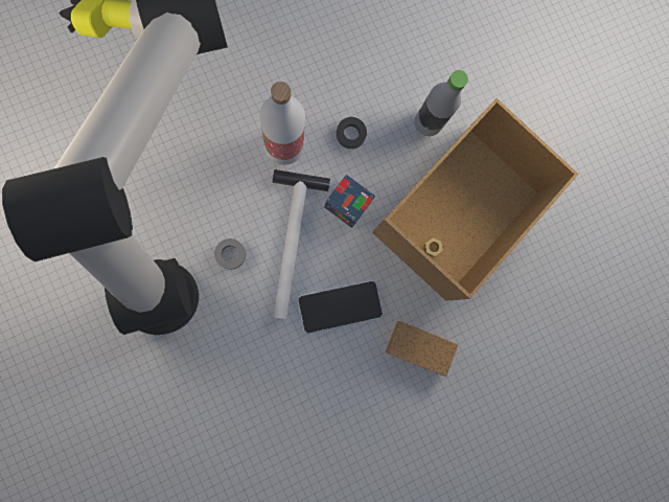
- is the bottle near (282,124) behind the phone near (340,306) depth-wise
Reply YES or NO.
- NO
- is the spot at (15,182) behind the spot at (409,212) depth-wise
Reply YES or NO.
- NO
- What depth would a depth sensor at the camera report for the box near (349,201) in centimetres?
- About 113.2 centimeters
- How far from the phone near (340,306) is the box near (349,201) in centimetres?
- About 20.5 centimeters
- Please report the distance between the lens and the spot at (577,118). [centimetres]
- About 125.2 centimeters
- More than 200 centimeters between the camera and the spot at (408,257)? Reply YES or NO.
- NO
- Straight-line distance, the bottle near (282,124) to the spot at (577,118) in centimetres?
- About 65.3 centimeters
- is the camera less than 200 centimeters away from the spot at (520,166)
Reply YES or NO.
- YES
